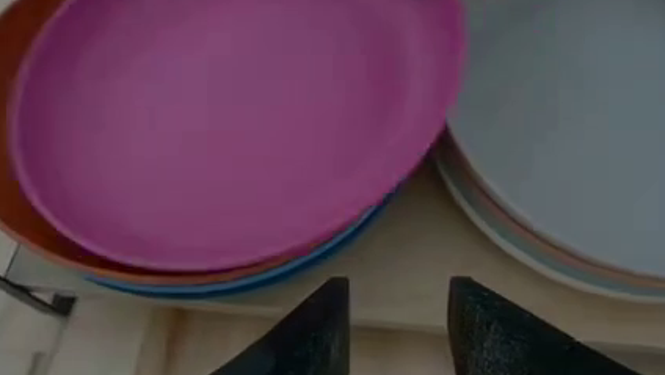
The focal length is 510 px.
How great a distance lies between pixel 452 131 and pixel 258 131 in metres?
0.090

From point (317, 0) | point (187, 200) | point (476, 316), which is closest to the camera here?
point (476, 316)

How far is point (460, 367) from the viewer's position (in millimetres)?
93

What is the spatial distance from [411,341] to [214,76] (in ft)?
0.554

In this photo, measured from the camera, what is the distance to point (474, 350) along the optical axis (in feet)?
0.280

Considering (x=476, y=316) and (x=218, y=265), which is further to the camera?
(x=218, y=265)

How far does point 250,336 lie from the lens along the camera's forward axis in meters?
0.266

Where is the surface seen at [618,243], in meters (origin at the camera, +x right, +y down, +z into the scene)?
(0.137, 0.027, 0.234)

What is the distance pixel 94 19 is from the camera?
264 mm

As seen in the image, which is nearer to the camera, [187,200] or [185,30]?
[187,200]

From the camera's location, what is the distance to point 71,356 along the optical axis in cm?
26.3

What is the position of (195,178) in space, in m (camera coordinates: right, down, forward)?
(-0.061, -0.004, 0.229)

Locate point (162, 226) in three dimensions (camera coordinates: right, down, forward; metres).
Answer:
(-0.071, 0.017, 0.215)

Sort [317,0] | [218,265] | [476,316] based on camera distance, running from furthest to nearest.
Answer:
[317,0] > [218,265] > [476,316]

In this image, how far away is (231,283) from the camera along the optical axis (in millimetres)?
191

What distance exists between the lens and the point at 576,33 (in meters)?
0.285

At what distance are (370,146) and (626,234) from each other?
13.3 centimetres

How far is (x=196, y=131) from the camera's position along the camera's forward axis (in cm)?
24.4

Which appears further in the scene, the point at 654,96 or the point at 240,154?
the point at 654,96

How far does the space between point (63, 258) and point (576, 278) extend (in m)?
0.203

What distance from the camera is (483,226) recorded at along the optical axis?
22.5 cm

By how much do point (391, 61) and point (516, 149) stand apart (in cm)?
7.9

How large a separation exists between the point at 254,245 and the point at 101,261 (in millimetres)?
58
